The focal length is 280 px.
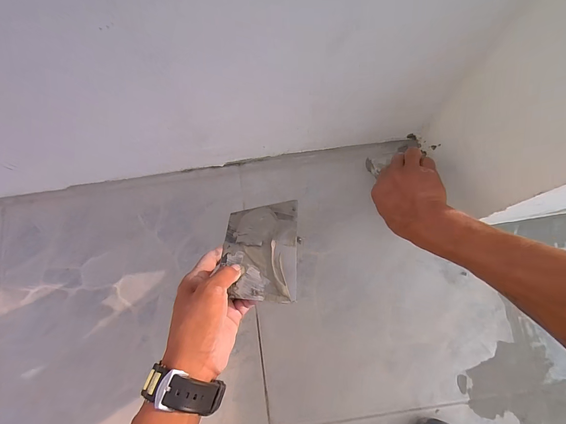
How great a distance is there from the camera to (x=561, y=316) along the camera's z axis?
0.22m

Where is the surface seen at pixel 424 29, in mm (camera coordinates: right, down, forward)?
(178, -230, 354)

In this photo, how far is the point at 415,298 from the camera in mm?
438

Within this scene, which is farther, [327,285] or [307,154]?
[307,154]

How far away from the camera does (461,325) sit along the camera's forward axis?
17.01 inches

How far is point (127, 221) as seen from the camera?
1.516 ft

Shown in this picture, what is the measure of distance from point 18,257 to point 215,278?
378mm

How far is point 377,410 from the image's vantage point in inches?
16.11

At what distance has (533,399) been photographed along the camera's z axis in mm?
408

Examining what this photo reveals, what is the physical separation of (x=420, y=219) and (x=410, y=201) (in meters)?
0.03

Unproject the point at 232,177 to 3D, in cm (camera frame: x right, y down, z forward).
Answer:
(-8.9, -5.9, 49.3)

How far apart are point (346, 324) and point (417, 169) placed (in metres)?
0.25

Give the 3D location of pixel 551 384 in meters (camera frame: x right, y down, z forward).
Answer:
(0.390, 0.252, 0.411)

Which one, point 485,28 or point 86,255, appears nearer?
point 485,28

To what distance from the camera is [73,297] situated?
435 millimetres

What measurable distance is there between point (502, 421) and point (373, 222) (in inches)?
13.20

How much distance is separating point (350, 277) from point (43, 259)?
1.606 feet

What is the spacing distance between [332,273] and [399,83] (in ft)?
0.98

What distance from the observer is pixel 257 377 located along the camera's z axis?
1.379 feet

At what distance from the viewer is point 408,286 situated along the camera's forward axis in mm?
440
